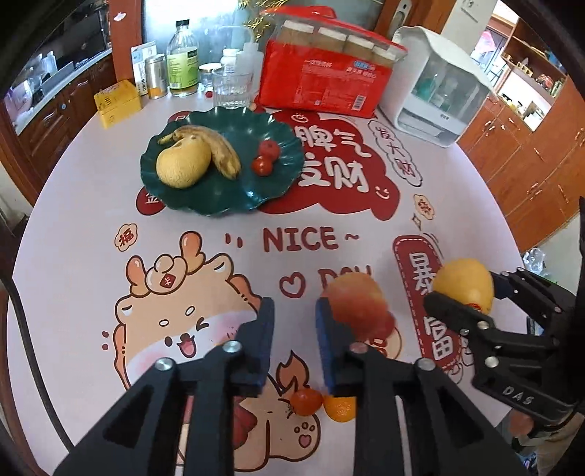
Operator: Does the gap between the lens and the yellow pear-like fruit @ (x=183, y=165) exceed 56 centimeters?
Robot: No.
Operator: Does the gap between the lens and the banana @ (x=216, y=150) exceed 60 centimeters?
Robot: No.
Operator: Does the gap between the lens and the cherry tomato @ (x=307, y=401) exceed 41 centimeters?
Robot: No.
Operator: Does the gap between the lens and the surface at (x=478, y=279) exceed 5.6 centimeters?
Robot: Yes.
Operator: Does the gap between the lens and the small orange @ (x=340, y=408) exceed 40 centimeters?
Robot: No.
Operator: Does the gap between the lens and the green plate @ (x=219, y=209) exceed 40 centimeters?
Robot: No.
